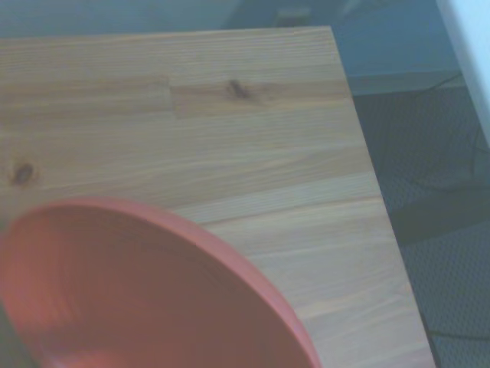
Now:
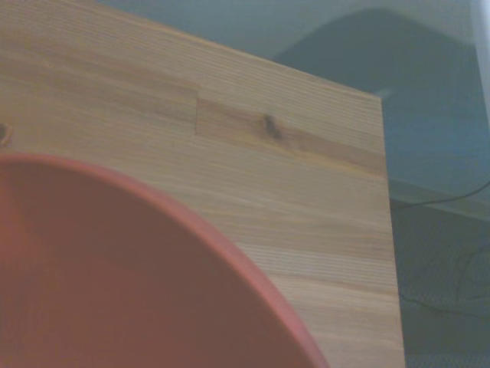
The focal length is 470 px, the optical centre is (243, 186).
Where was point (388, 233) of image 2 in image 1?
[363, 147]
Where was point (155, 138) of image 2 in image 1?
[144, 133]
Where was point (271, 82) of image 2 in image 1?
[228, 49]
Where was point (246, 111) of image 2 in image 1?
[213, 83]
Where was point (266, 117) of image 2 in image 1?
[231, 83]
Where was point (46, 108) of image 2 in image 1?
[53, 138]
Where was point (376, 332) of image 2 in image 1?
[369, 231]
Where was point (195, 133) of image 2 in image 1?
[176, 118]
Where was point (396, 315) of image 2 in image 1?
[384, 213]
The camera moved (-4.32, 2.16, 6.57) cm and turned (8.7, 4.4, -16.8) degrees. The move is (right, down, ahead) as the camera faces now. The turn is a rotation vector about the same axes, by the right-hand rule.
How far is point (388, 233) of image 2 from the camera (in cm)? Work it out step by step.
Match in image 1: (363, 147)
Lens distortion: small
With the camera's turn undone = (363, 147) rotated by (-8.7, -4.4, 16.8) degrees = (322, 248)
Shift in x = 322 − 388 = -66 px
Pixels from centre = 322 − 243 = 79 px
Depth = (focal length × move right − pixels from centre × move ahead) / shift = (470 × (-4.32) − 79 × 6.57) / (-66) = (-2030.4 − 519.03) / (-66) = -2549.43 / (-66) = 38.6 cm
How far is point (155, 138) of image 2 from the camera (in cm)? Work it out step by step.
Match in image 1: (144, 133)
Lens distortion: small
With the camera's turn undone = (144, 133) rotated by (-8.7, -4.4, 16.8) degrees = (117, 171)
Shift in x = 117 − 155 = -38 px
Pixels from centre = 117 − 243 = -126 px
Depth = (focal length × move right − pixels from centre × move ahead) / shift = (470 × (-4.32) − (-126) × 6.57) / (-38) = (-2030.4 − (-827.82)) / (-38) = -1202.58 / (-38) = 31.6 cm
